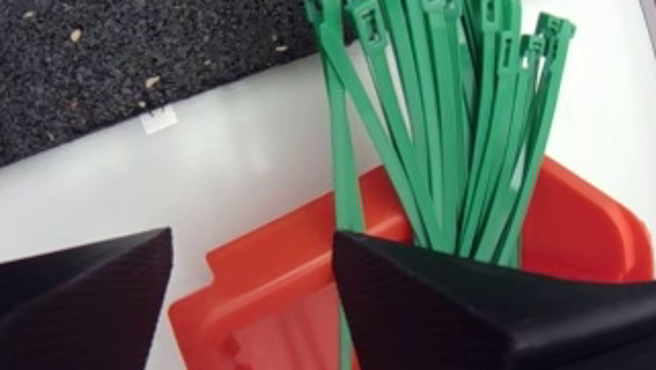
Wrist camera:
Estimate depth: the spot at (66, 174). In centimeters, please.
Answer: approx. 17.4 cm
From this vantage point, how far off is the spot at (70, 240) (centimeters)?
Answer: approx. 17.7 cm
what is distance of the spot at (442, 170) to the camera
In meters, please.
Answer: approx. 0.147 m
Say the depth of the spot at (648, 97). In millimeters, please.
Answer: approx. 321 mm
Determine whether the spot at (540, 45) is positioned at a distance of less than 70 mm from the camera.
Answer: nope
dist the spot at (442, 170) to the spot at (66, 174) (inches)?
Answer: approx. 5.9 in
